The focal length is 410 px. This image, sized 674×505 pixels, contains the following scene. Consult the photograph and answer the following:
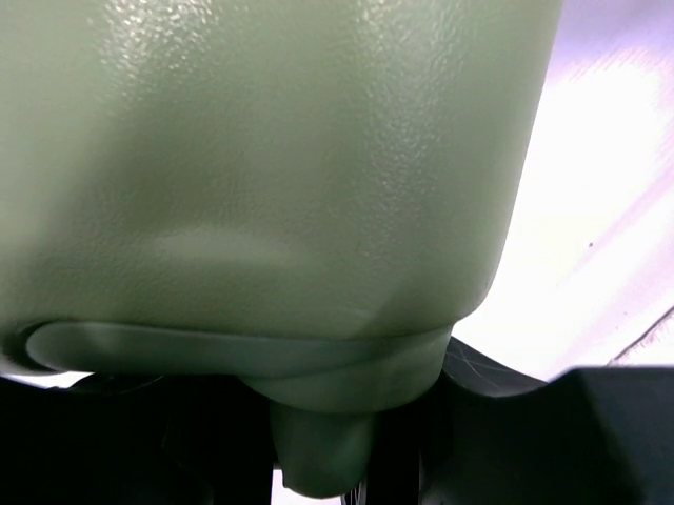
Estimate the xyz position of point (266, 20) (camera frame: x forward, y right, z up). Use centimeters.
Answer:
(4.7, -0.8, 2.7)

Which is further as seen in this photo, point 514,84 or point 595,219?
point 595,219

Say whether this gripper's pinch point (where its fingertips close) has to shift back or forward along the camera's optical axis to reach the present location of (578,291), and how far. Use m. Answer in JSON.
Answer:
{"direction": "forward", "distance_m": 0.159}

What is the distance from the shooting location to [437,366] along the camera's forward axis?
72 mm

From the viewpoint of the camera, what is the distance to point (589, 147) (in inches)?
10.95

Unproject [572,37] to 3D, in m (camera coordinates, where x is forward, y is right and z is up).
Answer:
(0.259, 0.147, 0.137)

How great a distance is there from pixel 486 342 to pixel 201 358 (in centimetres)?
29.5

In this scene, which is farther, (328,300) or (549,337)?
(549,337)

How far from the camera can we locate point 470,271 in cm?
6.4

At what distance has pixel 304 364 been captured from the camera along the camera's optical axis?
6.5cm

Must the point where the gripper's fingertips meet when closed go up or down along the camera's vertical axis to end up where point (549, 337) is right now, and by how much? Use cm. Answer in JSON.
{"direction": "down", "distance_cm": 4.7}

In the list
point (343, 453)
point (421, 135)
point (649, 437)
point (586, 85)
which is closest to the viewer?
point (649, 437)

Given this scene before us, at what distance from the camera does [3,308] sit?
58mm

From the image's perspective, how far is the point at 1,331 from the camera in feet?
0.200

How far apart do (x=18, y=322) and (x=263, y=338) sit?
0.118 feet

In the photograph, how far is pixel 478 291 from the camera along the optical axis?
0.066 metres

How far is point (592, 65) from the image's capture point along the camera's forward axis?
0.264m

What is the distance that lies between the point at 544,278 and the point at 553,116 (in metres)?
0.115

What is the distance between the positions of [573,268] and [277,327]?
0.302m

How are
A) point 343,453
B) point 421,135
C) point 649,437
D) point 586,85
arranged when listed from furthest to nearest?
1. point 586,85
2. point 343,453
3. point 421,135
4. point 649,437

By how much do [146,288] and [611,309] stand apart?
34.9cm

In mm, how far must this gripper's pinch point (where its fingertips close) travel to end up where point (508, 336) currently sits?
223

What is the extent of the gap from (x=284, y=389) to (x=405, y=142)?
0.043 m

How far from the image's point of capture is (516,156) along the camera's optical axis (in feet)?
0.200

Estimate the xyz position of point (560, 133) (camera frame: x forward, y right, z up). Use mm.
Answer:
(276, 148, 81)

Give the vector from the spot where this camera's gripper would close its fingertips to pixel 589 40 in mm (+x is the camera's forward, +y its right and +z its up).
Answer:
(110, 165, 154)

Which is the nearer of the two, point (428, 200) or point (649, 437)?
point (649, 437)
